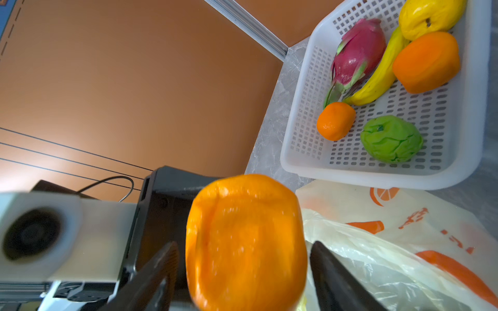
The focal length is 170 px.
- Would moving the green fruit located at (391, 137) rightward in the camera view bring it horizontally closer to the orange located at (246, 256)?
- no
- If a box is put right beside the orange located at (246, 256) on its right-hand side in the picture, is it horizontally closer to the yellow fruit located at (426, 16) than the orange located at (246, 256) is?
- yes
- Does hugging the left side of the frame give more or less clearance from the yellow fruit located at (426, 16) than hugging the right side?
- more
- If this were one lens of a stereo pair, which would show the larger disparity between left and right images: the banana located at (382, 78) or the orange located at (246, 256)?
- the orange
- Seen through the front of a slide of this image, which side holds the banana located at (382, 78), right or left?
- right
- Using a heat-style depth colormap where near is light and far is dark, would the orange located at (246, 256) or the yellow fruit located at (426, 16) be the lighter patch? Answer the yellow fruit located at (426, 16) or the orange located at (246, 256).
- the orange
